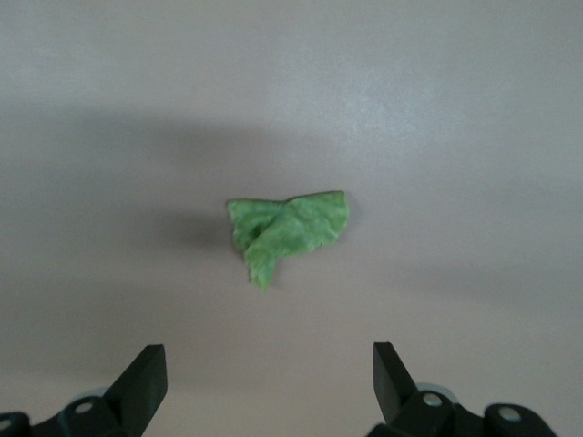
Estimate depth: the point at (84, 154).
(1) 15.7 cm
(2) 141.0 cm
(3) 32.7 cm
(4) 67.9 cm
3

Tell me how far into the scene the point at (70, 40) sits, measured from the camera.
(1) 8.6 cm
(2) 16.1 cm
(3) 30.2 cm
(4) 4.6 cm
3

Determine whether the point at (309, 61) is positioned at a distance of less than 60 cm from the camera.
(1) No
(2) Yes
2

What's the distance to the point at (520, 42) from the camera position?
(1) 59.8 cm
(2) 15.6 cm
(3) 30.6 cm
3

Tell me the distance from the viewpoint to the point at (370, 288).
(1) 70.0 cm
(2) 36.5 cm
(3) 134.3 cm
2

